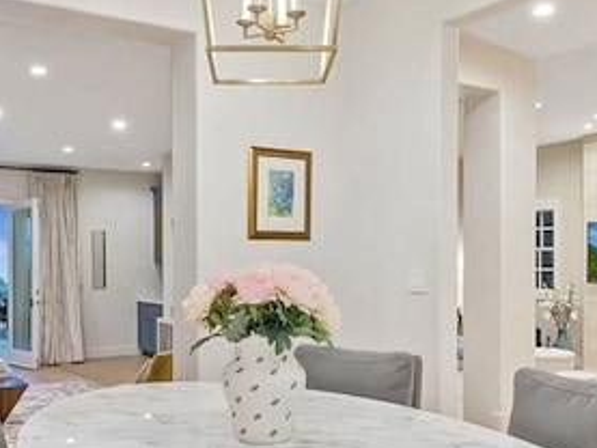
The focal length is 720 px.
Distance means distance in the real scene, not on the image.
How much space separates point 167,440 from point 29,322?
26.1 feet

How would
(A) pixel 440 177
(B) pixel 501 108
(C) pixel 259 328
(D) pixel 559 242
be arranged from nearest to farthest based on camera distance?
1. (C) pixel 259 328
2. (A) pixel 440 177
3. (B) pixel 501 108
4. (D) pixel 559 242

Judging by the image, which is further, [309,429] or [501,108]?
[501,108]

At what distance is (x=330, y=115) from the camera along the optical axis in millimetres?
4027

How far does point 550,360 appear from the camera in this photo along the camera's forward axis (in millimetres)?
6116

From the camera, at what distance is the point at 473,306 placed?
5.06 metres

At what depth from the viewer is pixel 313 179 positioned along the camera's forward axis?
395cm

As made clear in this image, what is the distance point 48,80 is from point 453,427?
4.46 meters

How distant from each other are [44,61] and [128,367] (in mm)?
4768

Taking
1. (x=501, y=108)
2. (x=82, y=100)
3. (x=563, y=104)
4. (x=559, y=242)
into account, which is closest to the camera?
(x=501, y=108)

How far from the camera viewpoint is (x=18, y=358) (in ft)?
29.8

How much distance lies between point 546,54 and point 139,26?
300 centimetres

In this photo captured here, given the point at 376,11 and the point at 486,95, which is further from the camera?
the point at 486,95

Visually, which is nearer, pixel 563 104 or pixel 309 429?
pixel 309 429

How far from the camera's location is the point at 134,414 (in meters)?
2.12

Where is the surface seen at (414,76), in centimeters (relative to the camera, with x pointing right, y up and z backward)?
(58, 73, -368)

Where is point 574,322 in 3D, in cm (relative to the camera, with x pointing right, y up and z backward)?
(333, -120, -878)

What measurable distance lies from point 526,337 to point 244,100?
2674 millimetres

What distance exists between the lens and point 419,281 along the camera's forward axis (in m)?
3.58

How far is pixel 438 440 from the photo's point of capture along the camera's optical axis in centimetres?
181

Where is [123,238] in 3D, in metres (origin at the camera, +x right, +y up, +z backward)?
(-2.43, -0.21, -9.94)

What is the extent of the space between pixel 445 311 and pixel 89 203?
7.16 m

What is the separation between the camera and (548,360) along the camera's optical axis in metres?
6.10
